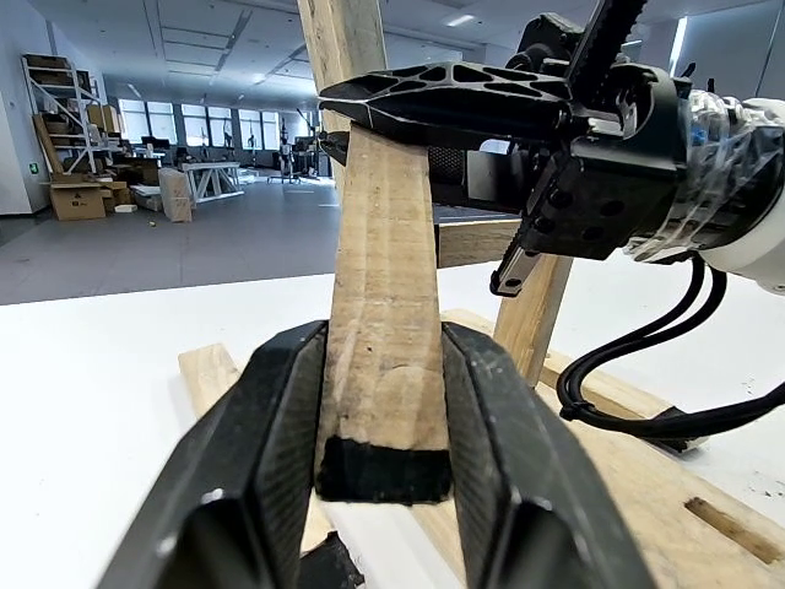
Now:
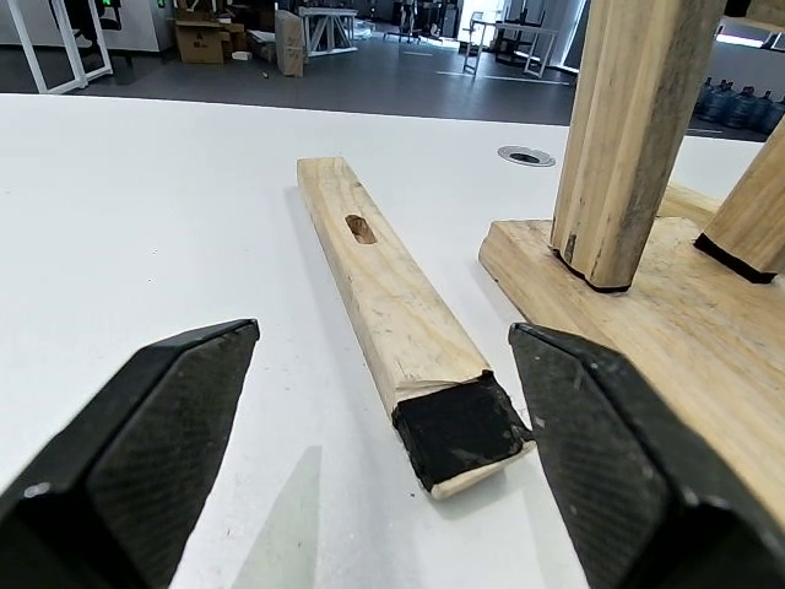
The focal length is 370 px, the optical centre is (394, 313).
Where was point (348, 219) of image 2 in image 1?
hidden
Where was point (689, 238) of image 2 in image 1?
hidden
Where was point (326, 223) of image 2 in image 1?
hidden
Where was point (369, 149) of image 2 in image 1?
[249, 319]
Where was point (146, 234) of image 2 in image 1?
[31, 462]
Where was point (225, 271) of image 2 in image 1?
[110, 484]
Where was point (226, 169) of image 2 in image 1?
[109, 371]
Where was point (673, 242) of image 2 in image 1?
hidden
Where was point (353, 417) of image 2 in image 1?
out of view
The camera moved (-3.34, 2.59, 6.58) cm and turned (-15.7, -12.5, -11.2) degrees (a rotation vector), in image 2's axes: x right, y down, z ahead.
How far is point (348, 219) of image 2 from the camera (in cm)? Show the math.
In image 1: hidden, so can't triangulate
Depth by eye ~ 20.1 cm
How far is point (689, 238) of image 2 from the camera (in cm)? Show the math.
In image 1: hidden, so can't triangulate
Depth by eye ~ 21.8 cm
